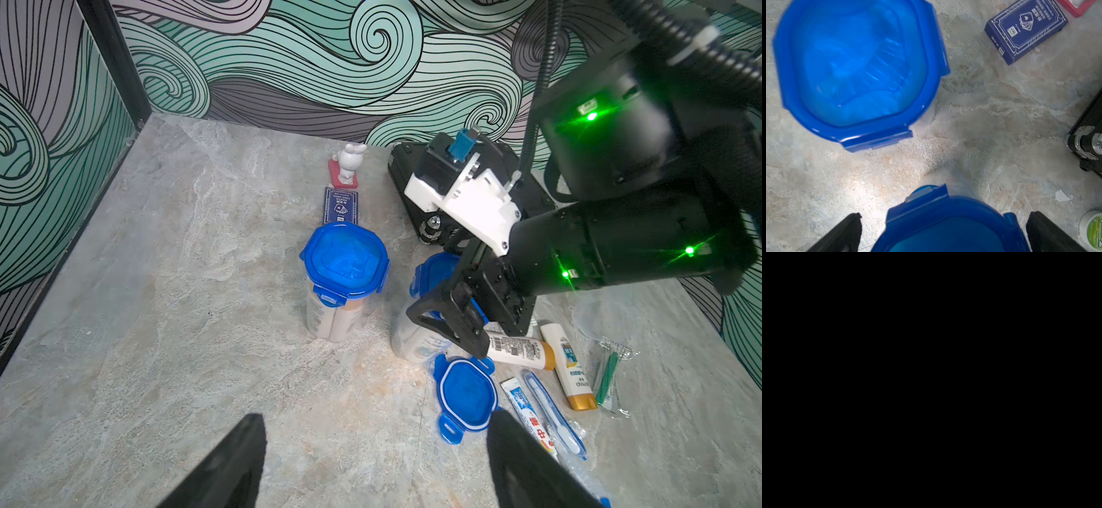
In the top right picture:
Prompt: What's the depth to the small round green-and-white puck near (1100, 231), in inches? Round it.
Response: 8 in.

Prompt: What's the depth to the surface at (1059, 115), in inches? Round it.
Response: 9 in.

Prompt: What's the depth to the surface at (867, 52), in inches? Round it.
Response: 4 in.

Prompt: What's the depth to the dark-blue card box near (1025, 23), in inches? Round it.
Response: 8 in.

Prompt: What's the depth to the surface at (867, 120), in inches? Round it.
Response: 3 in.

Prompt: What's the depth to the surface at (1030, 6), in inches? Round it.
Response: 9 in.

